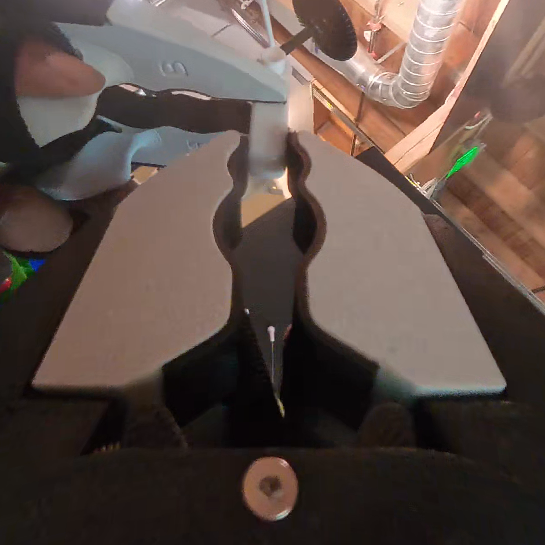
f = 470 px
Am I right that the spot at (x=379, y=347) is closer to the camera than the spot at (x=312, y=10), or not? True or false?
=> true
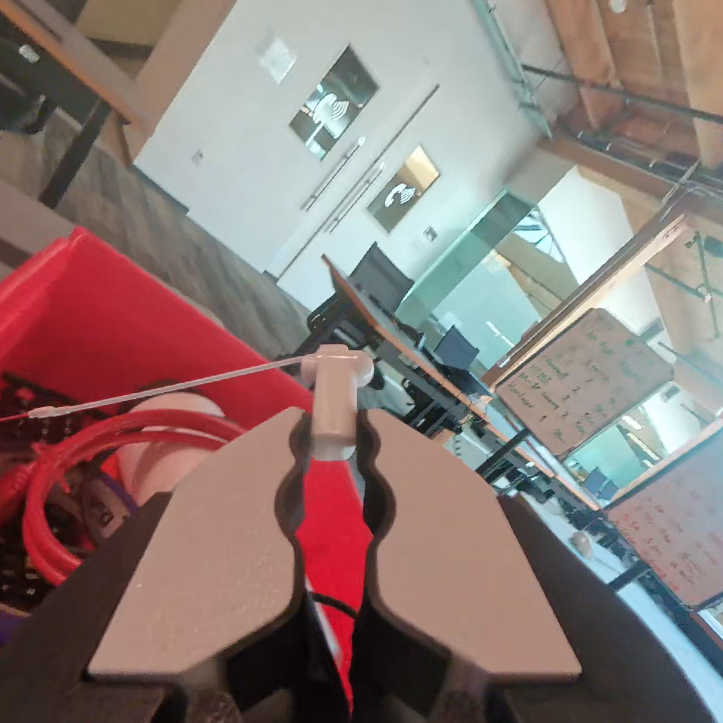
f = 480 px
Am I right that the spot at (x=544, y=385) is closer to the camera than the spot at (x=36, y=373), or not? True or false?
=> false
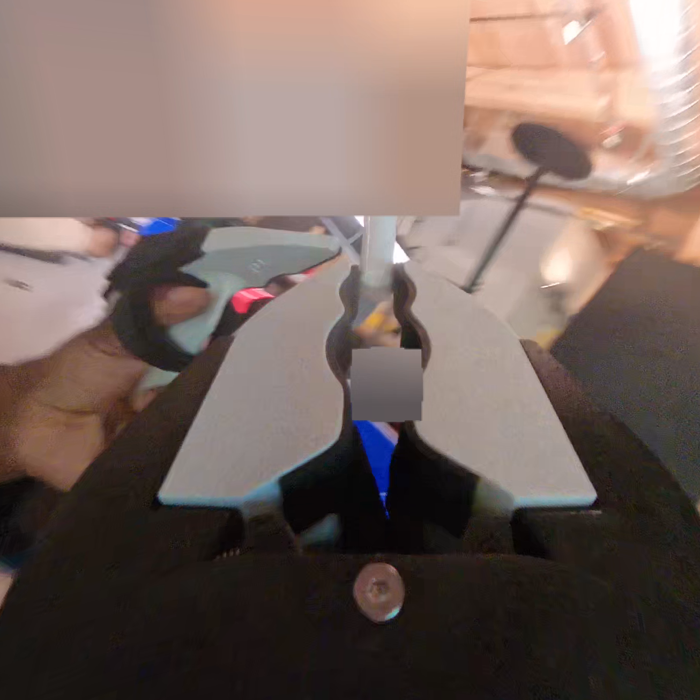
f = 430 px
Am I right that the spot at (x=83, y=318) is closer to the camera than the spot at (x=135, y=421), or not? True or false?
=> false
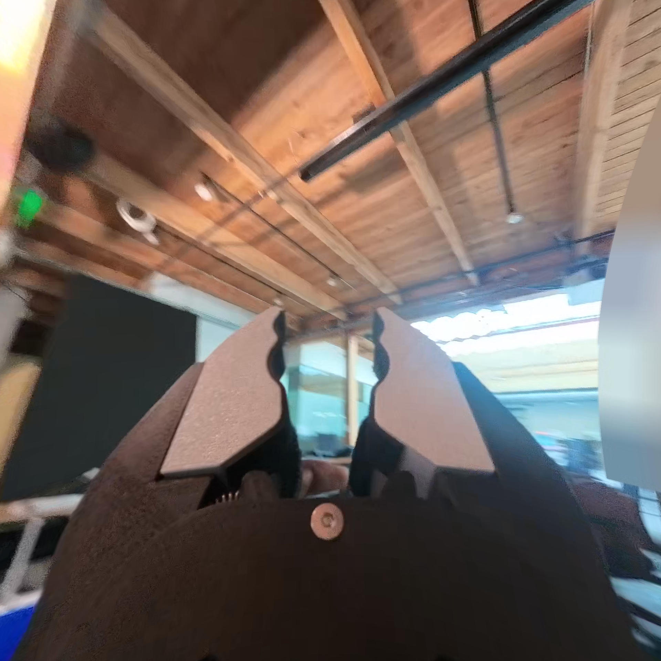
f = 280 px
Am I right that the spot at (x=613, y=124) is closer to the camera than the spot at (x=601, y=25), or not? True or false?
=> false
